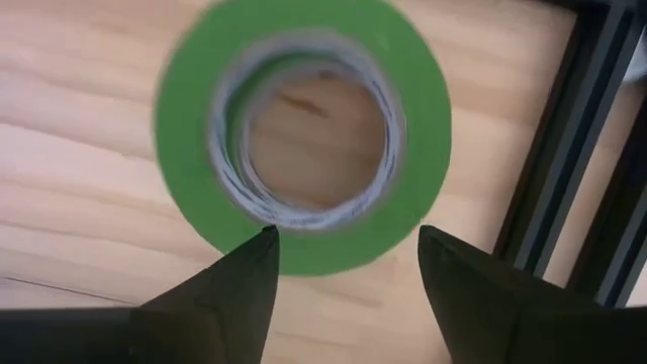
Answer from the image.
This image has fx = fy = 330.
- How far does the point at (241, 279) lie from the point of view of this shot?
[A] 39 millimeters [B] 13 millimeters [C] 23 millimeters [D] 67 millimeters
- [D]
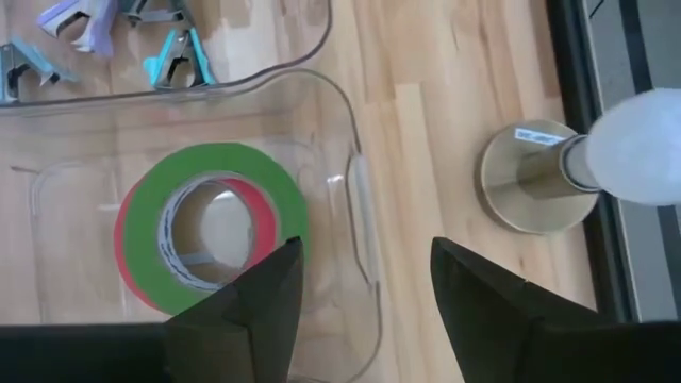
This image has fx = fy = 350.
- How far does the point at (29, 61) lie from the point of view of this shot?
[A] 1096 millimeters [B] 2274 millimeters [C] 255 millimeters [D] 528 millimeters
- [C]
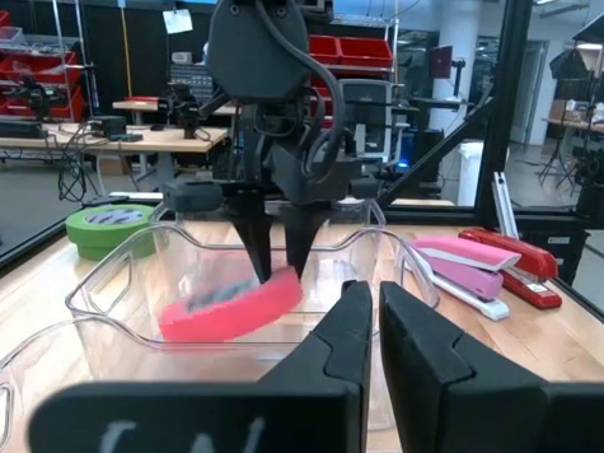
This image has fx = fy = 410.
- How far does the point at (192, 199) lie from the point of view of this shot?
[A] 599 millimeters [B] 300 millimeters [C] 151 millimeters
- [B]
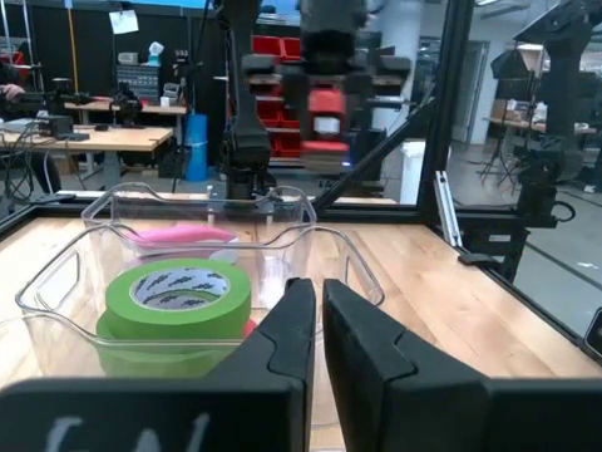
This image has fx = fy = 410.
- How far does the point at (365, 350) lie from the point of view of this shot?
[A] 105 millimeters [B] 68 millimeters
- [B]
